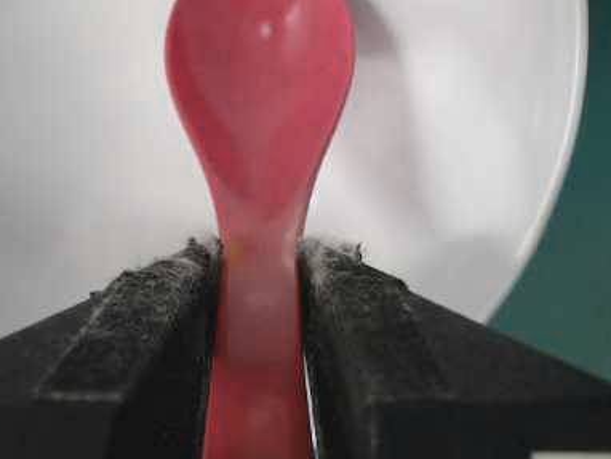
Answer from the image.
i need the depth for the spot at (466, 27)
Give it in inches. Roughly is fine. 8 inches from the camera.
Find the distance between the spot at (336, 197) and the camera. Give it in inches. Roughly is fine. I'd estimate 9 inches.
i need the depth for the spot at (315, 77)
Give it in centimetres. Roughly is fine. 19 centimetres, roughly.
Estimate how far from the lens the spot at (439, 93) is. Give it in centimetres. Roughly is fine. 20 centimetres, roughly.
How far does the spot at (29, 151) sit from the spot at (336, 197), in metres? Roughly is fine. That's roughly 0.07 metres.
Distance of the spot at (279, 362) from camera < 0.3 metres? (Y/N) Y
